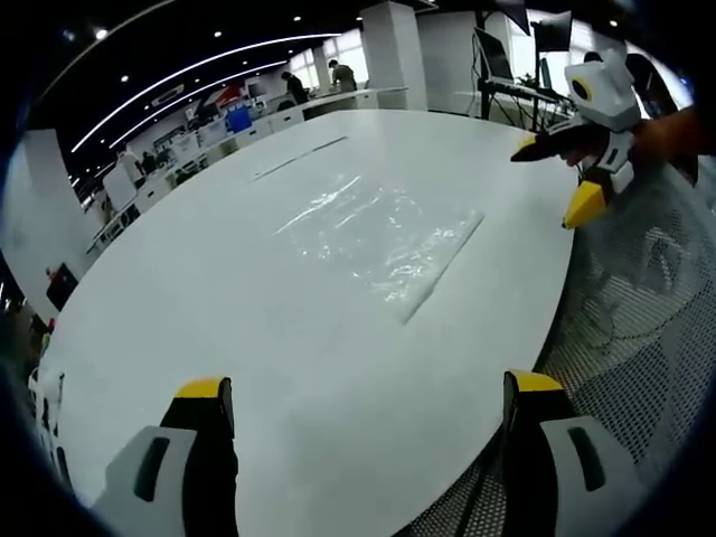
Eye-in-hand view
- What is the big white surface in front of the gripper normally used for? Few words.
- Putting things on to work
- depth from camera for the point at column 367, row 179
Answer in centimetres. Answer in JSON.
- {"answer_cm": 36.4}
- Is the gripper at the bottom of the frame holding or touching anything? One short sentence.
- No, its jaws are open and empty.
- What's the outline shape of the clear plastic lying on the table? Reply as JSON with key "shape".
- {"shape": "rectangular"}
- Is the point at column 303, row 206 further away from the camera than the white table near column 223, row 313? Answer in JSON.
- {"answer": true}
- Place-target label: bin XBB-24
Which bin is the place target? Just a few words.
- Bin XBB-24
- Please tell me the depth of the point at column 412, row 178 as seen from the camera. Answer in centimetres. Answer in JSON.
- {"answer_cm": 34.7}
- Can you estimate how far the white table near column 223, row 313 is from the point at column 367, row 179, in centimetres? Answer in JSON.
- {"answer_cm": 28.8}
